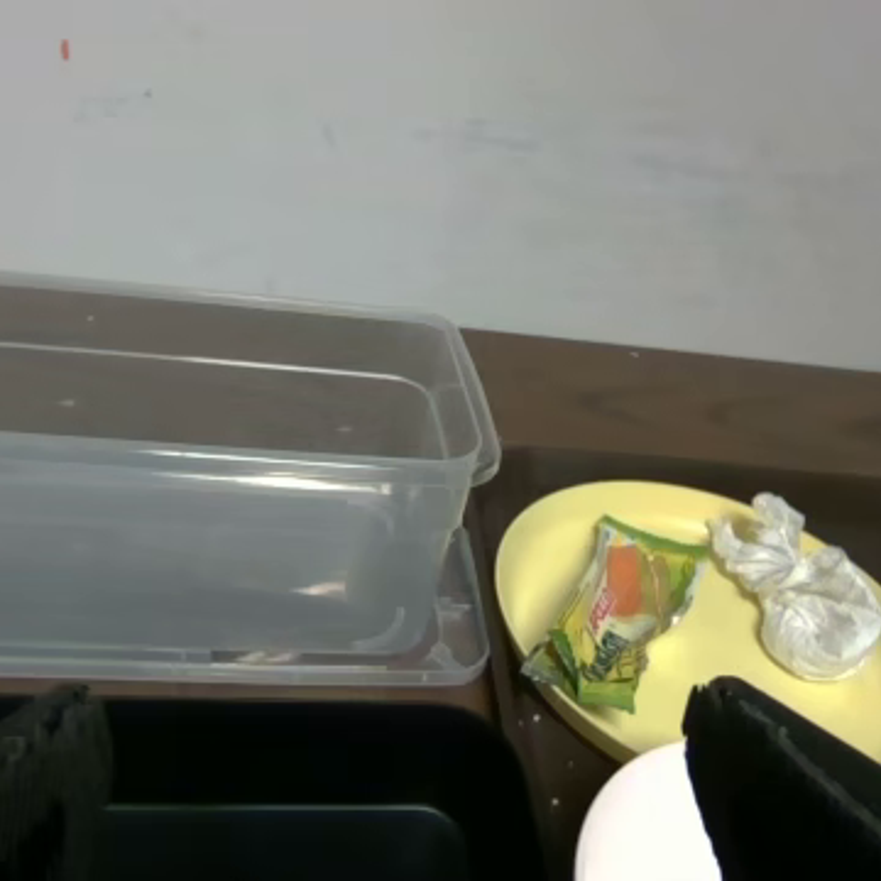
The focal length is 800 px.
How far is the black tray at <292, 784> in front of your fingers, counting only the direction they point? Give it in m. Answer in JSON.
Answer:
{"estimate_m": 0.110}
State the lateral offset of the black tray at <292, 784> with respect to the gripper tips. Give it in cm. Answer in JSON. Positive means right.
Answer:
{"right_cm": -3.2}
